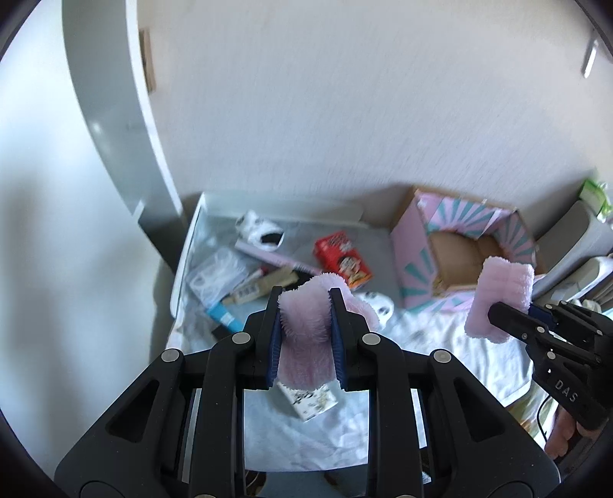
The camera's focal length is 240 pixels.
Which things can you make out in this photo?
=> There is an open box, a red packet, a white tray of assorted small items, fluffy pale pink items and black gripper parts.
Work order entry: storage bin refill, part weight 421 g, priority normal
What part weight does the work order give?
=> 421 g
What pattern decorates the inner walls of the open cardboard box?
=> The inner walls have teal and pink stripes that fan out like sun rays.
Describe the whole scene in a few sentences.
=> A black gripper reaches over a pale, covered surface, with a fluffy pale pink item between its fingers. Behind it are a white tray of assorted small items and an open, colourful cardboard box against a plain pale wall. On the right, another black device is near a second fluffy pink item, and part of a person's hand is visible.
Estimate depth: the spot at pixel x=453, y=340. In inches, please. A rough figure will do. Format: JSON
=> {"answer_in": 12}
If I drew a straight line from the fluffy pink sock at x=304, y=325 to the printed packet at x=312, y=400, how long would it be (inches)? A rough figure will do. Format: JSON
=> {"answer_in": 9}
